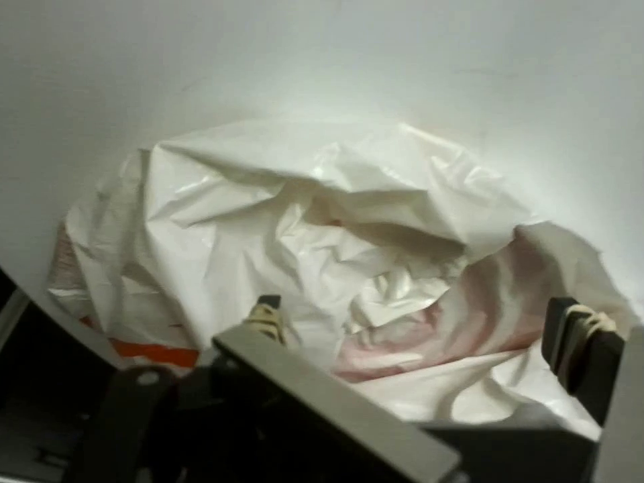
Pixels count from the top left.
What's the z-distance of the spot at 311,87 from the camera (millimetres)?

Depth: 265 millimetres.

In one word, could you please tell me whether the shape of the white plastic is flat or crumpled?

Crumpled

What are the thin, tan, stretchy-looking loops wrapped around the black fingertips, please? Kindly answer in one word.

Rubber-bands

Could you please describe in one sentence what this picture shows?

A robot gripper with rubber bands around its fingertips is held near a crumpled white plastic bag with reddish areas, against a pale surface.

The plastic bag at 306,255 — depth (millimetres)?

It's 272 millimetres away.

